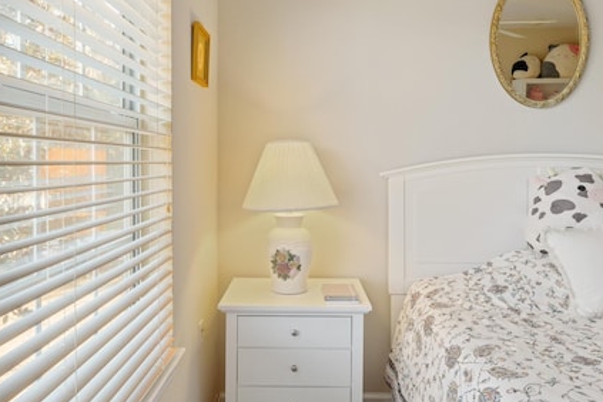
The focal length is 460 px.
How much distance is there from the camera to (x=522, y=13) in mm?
2304

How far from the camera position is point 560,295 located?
191 cm

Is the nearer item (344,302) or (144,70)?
(144,70)

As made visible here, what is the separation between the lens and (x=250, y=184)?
2.34m

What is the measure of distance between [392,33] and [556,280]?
1369mm

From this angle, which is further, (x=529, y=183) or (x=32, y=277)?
(x=529, y=183)

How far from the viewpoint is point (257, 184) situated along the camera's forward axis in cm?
210

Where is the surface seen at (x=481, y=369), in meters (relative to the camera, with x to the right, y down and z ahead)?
(0.54, 0.50, 1.44)

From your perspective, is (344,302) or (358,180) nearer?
(344,302)

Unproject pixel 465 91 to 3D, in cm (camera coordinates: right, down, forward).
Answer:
(84, -56, 234)

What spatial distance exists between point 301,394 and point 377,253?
30.9 inches

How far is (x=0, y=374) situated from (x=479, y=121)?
223cm

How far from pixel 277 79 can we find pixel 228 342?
1280mm

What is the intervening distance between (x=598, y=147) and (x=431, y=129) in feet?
2.79

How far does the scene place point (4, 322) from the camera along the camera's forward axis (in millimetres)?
820

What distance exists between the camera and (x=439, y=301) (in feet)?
6.59

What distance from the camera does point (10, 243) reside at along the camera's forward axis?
2.50 feet

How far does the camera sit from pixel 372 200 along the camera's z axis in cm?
239

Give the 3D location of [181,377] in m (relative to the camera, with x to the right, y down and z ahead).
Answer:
(-0.43, 0.63, 1.72)

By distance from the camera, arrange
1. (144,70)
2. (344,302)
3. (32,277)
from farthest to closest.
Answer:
1. (344,302)
2. (144,70)
3. (32,277)

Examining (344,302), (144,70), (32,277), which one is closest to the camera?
(32,277)

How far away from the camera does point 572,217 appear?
2132mm

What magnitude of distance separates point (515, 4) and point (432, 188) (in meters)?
1.03
